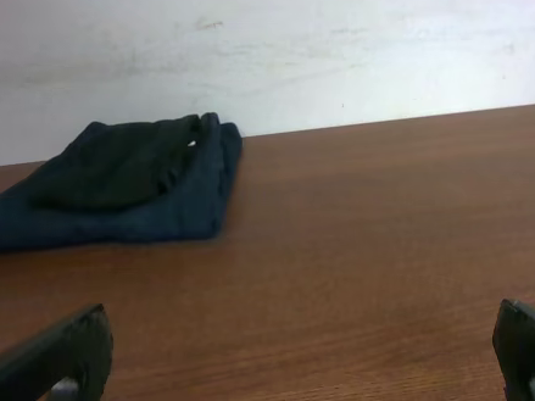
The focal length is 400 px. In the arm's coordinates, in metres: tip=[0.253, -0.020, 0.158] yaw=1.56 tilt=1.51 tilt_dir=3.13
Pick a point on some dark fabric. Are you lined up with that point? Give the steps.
Dark fabric: pixel (7, 226)
Where the gripper would land if lowered straight down: below the picture
Error right in the picture ≈ -0.305 m
Error up in the picture ≈ 0.251 m
Picture right, in the arm's axes = (cos(yaw), sin(yaw)) = (cos(1.56), sin(1.56)) = (0.011, 1.000)
Picture up, in the arm's axes = (-sin(yaw), cos(yaw)) = (-1.000, 0.011)
Move = error right × picture right + error up × picture up = -0.305 × (0.011, 1.000) + 0.251 × (-1.000, 0.011) = (-0.254, -0.302) m
Goal = tip + move = (0.253, -0.020) + (-0.254, -0.302) = (-0.001, -0.322) m
Distance to move = √((-0.254)² + (-0.302)²) = 0.395 m
Lined up (within 0.02 m)? 0.395 ≥ 0.02, so no
